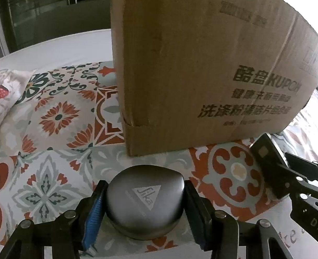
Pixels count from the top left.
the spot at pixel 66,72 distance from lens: 234 mm
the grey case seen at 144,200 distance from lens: 89 mm
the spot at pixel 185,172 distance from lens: 137 mm
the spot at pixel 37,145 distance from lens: 133 mm
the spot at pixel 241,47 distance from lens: 73 mm
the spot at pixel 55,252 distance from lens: 39 mm
